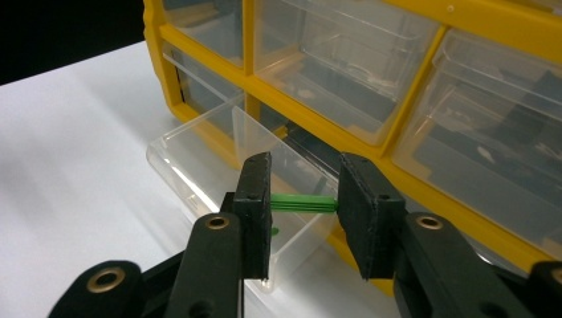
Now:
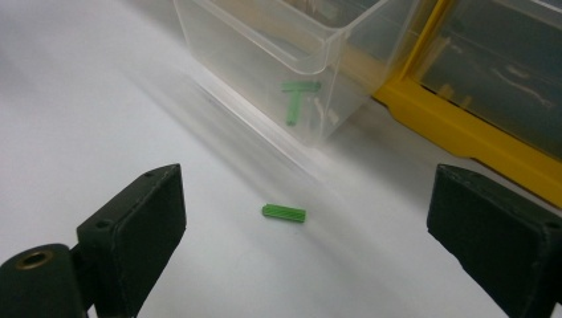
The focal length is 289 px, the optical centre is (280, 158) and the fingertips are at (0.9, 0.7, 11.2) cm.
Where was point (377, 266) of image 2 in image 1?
out of view
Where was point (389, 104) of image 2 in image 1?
[336, 247]
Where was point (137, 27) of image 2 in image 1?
[140, 159]
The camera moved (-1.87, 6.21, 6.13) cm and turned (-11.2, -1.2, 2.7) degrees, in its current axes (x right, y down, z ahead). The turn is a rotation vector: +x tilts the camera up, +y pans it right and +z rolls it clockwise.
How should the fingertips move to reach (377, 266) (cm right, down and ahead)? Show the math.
Same point in image 1: out of view, so can't triangulate
Estimated depth ≈ 15.6 cm
Right of the camera = (x - centre x) × depth / focal length = (377 - 280) × 15.6 / 289 = 5.2 cm
Down from the camera = (y - centre y) × depth / focal length = (266 - 158) × 15.6 / 289 = 5.8 cm
Offset = (right, down, depth) - fingertips = (5.2, 5.8, 15.6) - (0.9, 0.7, 11.2) = (4.3, 5.1, 4.4) cm
Would the fingertips close on that exact spot? no
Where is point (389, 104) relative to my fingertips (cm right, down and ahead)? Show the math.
Same point in image 1: (336, 247)
Lens distortion: small
Corrected for the turn = (336, 247) rotated by (11.2, 1.2, -2.7) degrees = (343, 185)
Shift in y = 185 - 104 = 81 px
Pixels from centre = 185 - 158 = 27 px
Depth = (focal length × move down - pixels from centre × move ahead) / shift = (289 × 6.21 - 27 × 6.13) / 81 = (1794.69 - 165.51) / 81 = 1629.18 / 81 = 20.1 cm
Right of the camera = (x - centre x) × depth / focal length = (389 - 280) × 20.1 / 289 = 7.6 cm
Down from the camera = (y - centre y) × depth / focal length = (104 - 158) × 20.1 / 289 = -3.8 cm
Offset = (right, down, depth) - fingertips = (7.6, -3.8, 20.1) - (0.9, 0.7, 11.2) = (6.7, -4.5, 8.9) cm
Would the fingertips close on that exact spot? no
